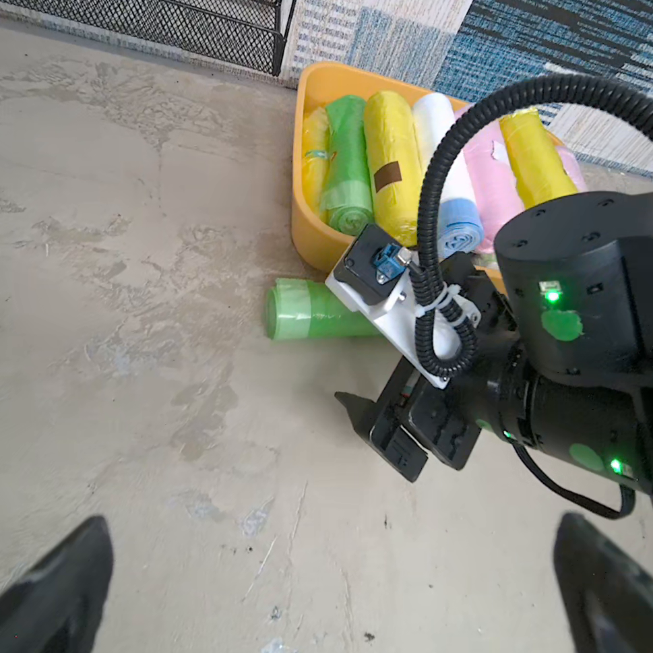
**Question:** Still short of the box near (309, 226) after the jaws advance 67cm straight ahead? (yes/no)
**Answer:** no

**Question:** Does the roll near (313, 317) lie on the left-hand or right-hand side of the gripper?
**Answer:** To center on the roll near (313, 317), the arm must translate left.

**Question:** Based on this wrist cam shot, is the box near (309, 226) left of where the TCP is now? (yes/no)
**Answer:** yes

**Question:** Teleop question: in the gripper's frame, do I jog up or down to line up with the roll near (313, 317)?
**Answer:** In the gripper's own frame, the vertical direction toward the roll near (313, 317) is down.

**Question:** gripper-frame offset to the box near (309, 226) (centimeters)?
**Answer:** Measured from the fingertips in the tool frame, the box near (309, 226) lies 2.2cm to the left, 5.0cm down and 29.6cm forward.

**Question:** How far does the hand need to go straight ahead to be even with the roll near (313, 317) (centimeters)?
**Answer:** Ignoring sideways offset, the roll near (313, 317) is ahead of the fingertips along the gripper's axis by 25.2cm.

